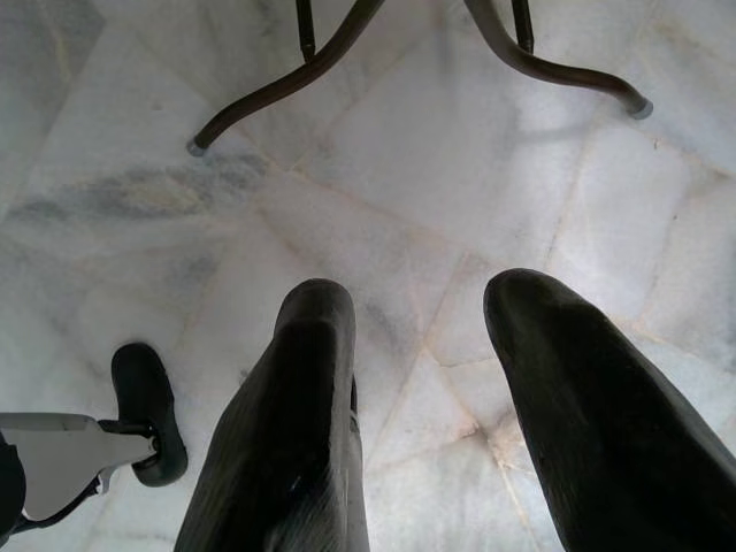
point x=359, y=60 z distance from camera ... 663 mm
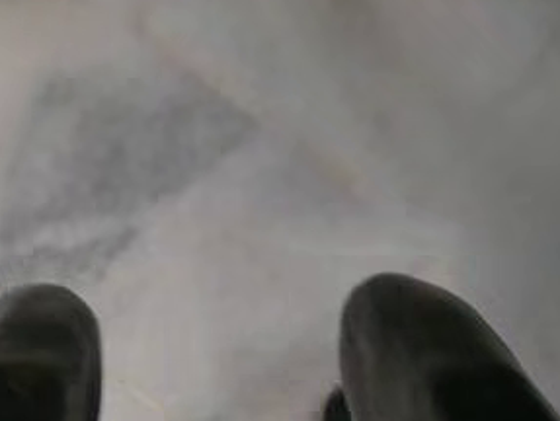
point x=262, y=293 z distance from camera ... 649 mm
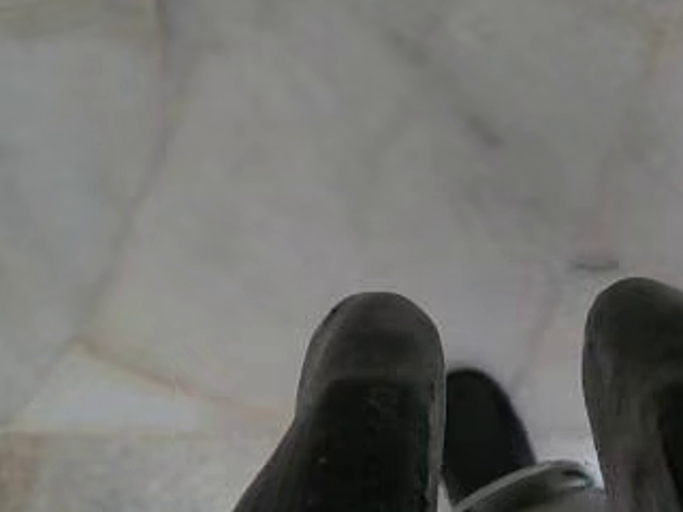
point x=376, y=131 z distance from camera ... 654 mm
